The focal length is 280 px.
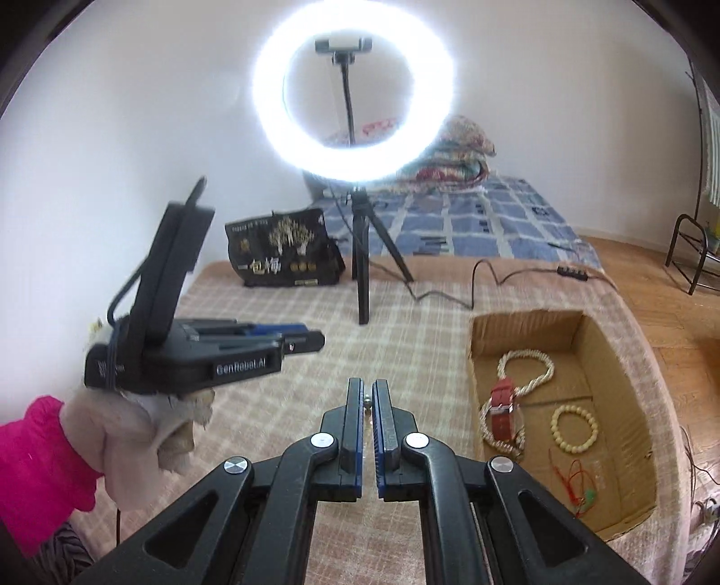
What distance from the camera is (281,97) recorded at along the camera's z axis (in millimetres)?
289

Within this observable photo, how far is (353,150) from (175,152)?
0.527 m

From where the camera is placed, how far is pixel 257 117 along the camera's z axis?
2.417 feet

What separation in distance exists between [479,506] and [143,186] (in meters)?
0.738

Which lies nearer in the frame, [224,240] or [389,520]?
[389,520]

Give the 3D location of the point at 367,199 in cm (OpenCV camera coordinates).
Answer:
(0.7, -16.6, 38.2)

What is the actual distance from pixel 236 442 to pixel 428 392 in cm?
23.3

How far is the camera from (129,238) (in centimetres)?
43.2

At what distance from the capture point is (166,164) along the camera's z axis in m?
0.478

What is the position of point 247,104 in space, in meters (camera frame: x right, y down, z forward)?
(-0.386, -0.699, 0.674)

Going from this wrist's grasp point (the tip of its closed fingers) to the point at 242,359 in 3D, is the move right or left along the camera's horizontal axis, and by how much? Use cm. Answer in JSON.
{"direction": "left", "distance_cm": 6.6}

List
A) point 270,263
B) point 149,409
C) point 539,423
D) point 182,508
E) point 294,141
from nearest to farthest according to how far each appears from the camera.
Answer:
point 182,508 < point 149,409 < point 539,423 < point 294,141 < point 270,263

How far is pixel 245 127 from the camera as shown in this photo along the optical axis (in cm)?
69.8

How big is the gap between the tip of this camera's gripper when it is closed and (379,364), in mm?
221

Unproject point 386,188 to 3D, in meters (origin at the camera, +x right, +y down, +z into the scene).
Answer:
(0.100, -0.510, 1.054)

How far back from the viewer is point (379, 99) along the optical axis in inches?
46.46

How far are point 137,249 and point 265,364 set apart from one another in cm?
56.8

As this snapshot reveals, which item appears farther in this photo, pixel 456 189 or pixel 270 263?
pixel 456 189

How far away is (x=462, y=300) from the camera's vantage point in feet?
1.382

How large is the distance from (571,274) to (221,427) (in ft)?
2.075

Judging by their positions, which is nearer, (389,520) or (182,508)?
(182,508)

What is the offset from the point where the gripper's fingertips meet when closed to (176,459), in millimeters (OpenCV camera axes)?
(-134, 68, 15)

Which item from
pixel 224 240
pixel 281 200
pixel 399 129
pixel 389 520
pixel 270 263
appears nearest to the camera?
pixel 389 520

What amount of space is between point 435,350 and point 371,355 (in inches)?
3.29

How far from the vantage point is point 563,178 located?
1.116 metres

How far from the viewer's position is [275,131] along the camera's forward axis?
0.313 m

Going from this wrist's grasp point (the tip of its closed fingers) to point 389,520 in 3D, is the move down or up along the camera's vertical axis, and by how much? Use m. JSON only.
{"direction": "down", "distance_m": 0.147}
